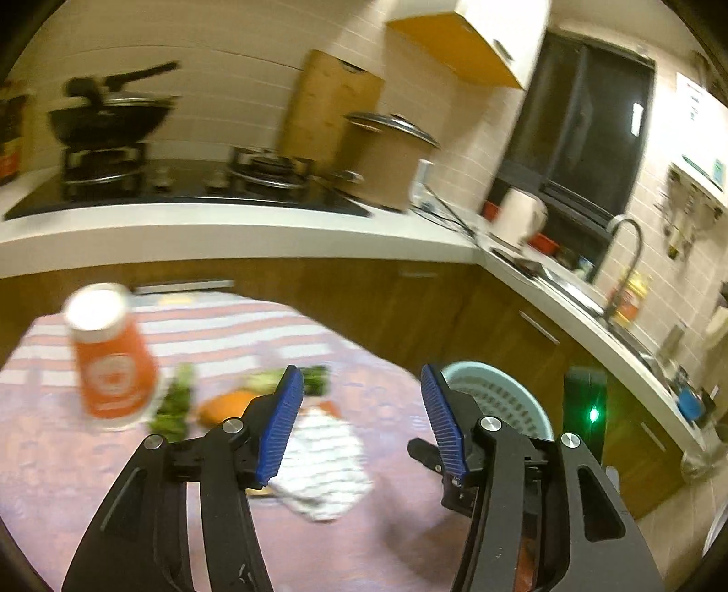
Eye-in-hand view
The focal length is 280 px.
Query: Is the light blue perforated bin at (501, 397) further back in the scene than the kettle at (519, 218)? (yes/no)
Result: No
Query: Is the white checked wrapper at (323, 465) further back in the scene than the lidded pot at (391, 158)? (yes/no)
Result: No
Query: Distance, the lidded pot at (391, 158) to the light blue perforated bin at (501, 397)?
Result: Approx. 61 centimeters
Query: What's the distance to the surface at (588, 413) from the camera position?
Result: Approx. 11 centimeters
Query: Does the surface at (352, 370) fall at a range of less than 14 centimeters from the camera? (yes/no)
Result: No
